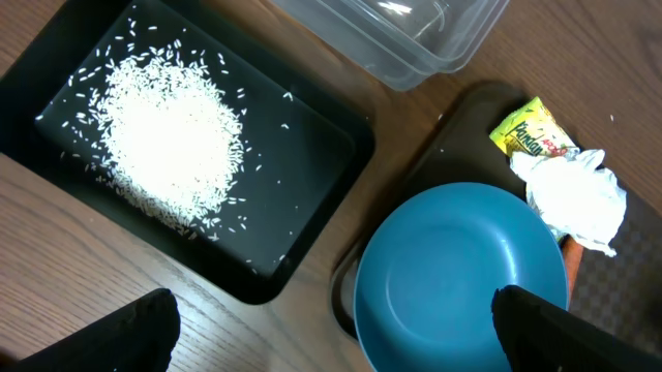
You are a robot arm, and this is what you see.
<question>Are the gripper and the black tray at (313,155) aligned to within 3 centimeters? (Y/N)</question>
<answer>N</answer>
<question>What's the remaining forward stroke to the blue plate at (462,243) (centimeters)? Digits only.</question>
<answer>21.0</answer>
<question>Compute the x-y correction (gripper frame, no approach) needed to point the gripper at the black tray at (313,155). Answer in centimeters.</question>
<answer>left 1.9; down 4.4</answer>
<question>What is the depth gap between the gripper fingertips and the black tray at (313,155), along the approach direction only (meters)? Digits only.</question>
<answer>0.234</answer>
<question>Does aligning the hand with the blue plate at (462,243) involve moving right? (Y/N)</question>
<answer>Y</answer>
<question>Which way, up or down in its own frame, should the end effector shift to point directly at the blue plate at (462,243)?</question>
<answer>down</answer>
